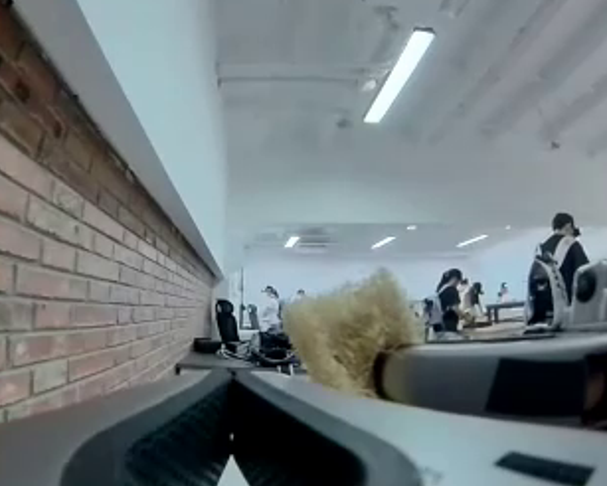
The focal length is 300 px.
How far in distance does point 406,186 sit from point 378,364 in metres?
4.144

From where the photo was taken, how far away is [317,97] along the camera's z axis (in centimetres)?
261.0

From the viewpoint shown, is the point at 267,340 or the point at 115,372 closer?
the point at 115,372

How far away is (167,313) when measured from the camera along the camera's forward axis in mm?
1278

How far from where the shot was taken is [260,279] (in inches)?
189.37

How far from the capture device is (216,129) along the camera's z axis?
205.3cm

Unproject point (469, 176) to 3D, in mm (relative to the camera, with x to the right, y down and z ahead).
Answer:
(2408, -907, 4201)

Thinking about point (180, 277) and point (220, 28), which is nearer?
point (180, 277)

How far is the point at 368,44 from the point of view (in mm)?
2287

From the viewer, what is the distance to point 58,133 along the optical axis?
408 mm

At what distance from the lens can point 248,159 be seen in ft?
11.523

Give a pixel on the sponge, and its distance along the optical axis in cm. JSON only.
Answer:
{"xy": [356, 330], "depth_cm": 11.7}

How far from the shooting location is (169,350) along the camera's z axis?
4.333 ft

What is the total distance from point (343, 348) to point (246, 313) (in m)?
4.890

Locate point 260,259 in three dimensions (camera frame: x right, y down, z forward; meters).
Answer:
(-0.690, 0.276, 4.818)

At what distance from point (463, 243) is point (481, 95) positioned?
2791 mm

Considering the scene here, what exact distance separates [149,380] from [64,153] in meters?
0.911

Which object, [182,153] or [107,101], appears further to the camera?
[182,153]
